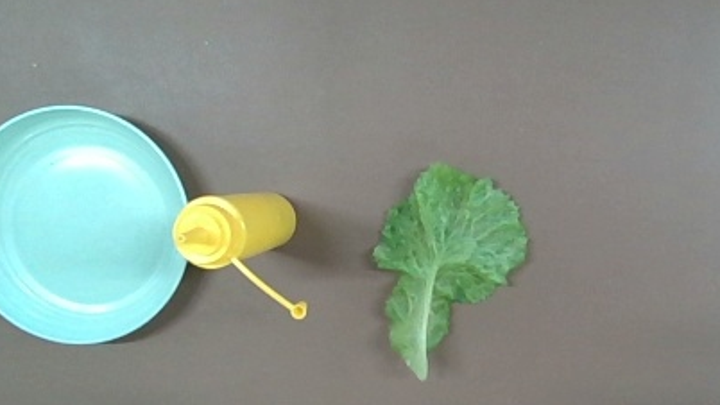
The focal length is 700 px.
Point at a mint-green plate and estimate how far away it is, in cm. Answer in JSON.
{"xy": [68, 199], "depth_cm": 58.7}
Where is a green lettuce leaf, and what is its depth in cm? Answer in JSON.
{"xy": [455, 241], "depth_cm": 57.1}
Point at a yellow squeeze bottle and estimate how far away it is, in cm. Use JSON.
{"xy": [221, 232], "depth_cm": 44.0}
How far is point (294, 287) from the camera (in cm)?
59.6
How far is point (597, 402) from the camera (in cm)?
59.9
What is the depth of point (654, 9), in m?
0.565
